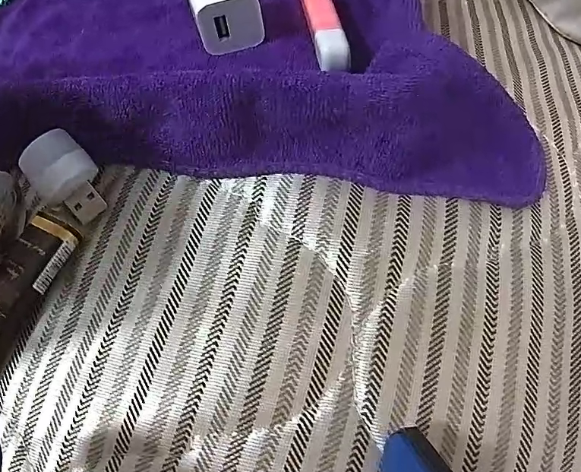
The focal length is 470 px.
- Which lies at a shorter distance from the camera: the point at column 560, row 226 or the point at column 442, row 379?
A: the point at column 442, row 379
B: the point at column 560, row 226
- A
- Camera distance of the point at column 444, row 155?
A: 14.0 centimeters
B: 24.8 centimeters
- A
- Depth to the point at column 269, row 194, please.
A: 39.5 centimeters
B: 9.6 centimeters
C: 15.4 centimeters
D: 24.7 centimeters
- C
- 5 centimeters — is the point at column 59, row 466 closer than that to the camera?
A: Yes
B: No
- B
- Determine whether the point at column 223, row 350 is positioned farther from the camera than the point at column 256, row 223.
A: No
B: Yes
- A
- Straight-line distance, the point at column 560, row 226 to the point at column 223, row 350?
A: 4.9 centimeters
B: 7.7 centimeters
C: 12.3 centimeters
D: 3.1 centimeters
- C
